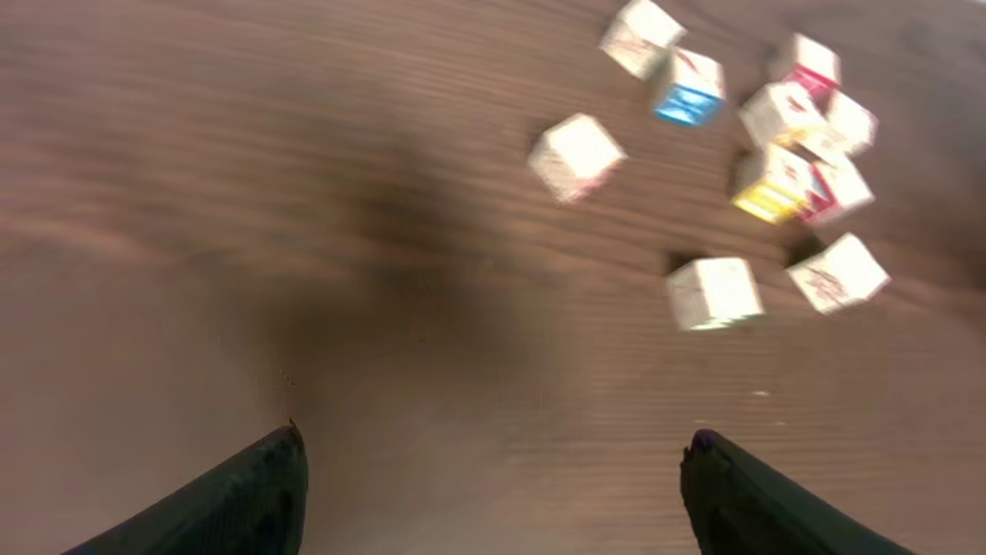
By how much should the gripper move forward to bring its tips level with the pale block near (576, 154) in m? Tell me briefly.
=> Approx. 0.19 metres.
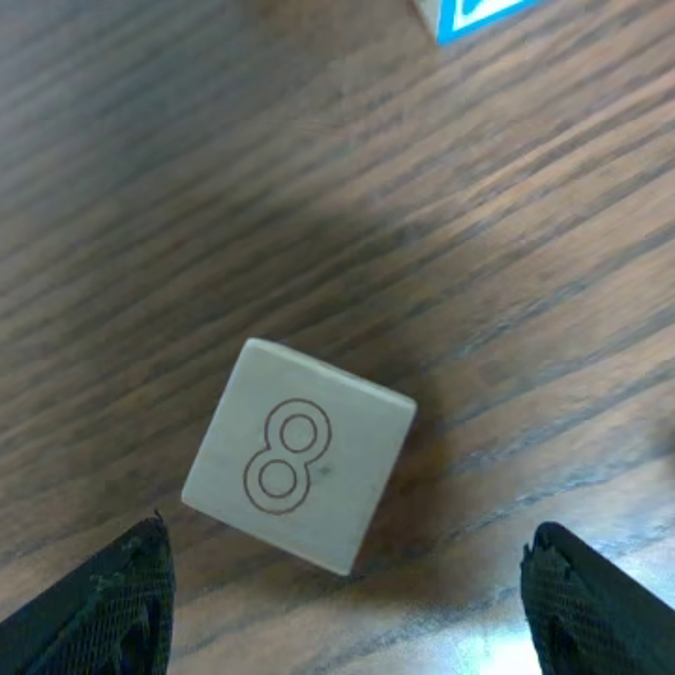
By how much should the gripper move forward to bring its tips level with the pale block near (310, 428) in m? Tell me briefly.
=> Approx. 0.01 metres.
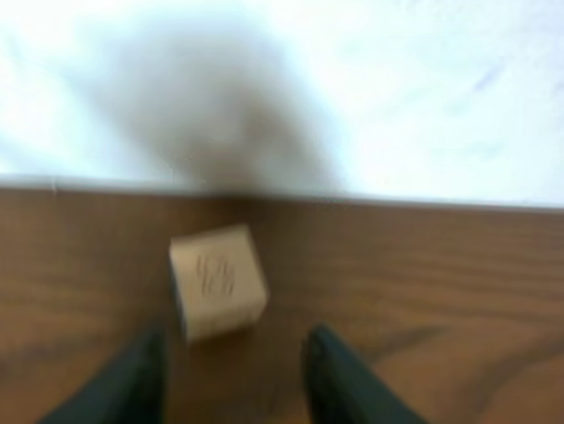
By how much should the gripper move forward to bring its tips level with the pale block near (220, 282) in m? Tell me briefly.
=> Approx. 0.05 metres.
